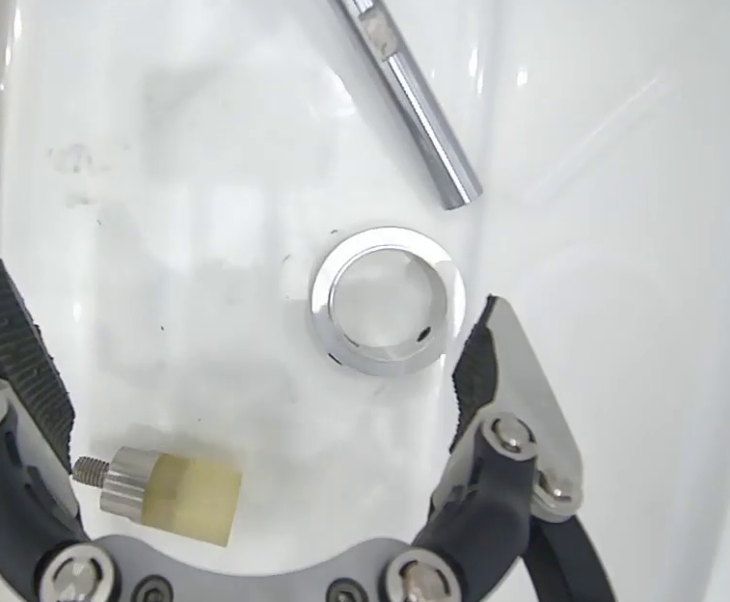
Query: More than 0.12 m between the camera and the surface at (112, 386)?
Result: yep
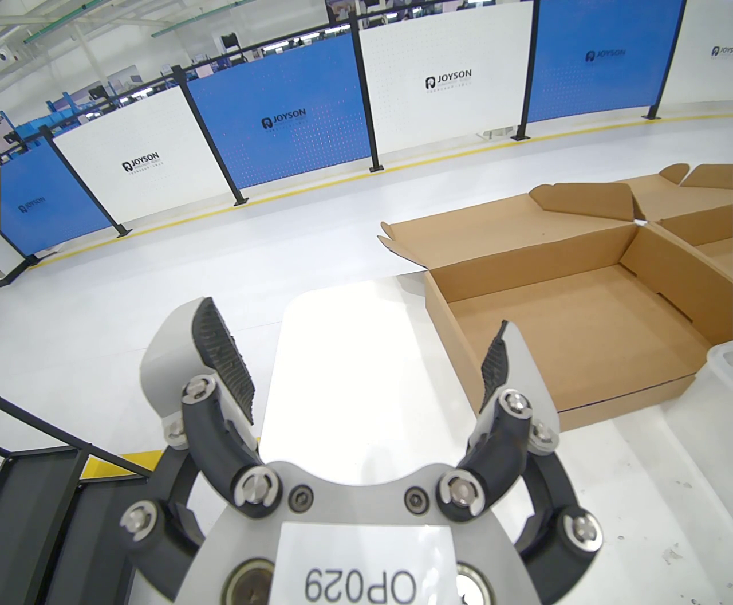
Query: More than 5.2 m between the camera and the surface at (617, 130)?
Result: nope
